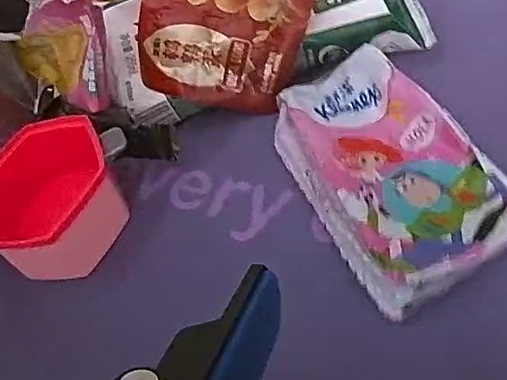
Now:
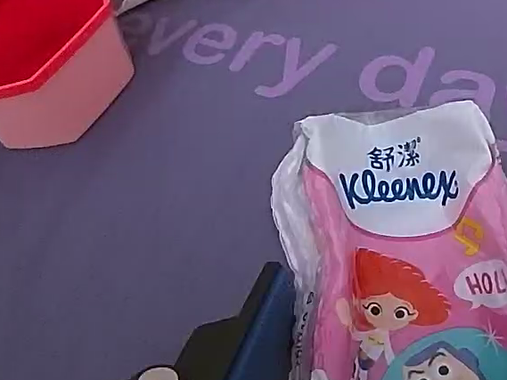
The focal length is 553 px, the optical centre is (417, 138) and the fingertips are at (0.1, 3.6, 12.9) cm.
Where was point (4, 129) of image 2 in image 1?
[24, 263]
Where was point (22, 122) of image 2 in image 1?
[42, 263]
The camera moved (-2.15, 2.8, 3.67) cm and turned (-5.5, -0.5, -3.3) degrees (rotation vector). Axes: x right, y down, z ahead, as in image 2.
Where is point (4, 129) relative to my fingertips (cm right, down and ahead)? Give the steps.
In image 1: (24, 263)
Lens distortion: too large to triangulate
Depth by eye ≈ 14.3 cm
Right of the camera ≈ -13.5 cm
Down from the camera ≈ -0.3 cm
From the fingertips = (right, down, depth) − fingertips = (-13.5, -0.3, 14.3) − (0.1, 3.6, 12.9) = (-13.6, -3.9, 1.4) cm
Between the fingers? no
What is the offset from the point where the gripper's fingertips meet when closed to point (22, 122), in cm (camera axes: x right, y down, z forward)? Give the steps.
In image 1: (42, 263)
Lens distortion: too large to triangulate
Depth by eye ≈ 14.2 cm
Right of the camera ≈ -12.5 cm
Down from the camera ≈ -0.5 cm
From the fingertips = (right, down, depth) − fingertips = (-12.5, -0.5, 14.2) − (0.1, 3.6, 12.9) = (-12.6, -4.1, 1.3) cm
Between the fingers? no
